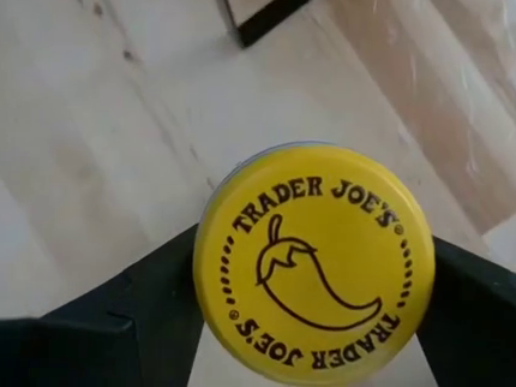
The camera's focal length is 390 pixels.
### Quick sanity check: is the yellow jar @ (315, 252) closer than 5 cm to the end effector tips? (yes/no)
Yes

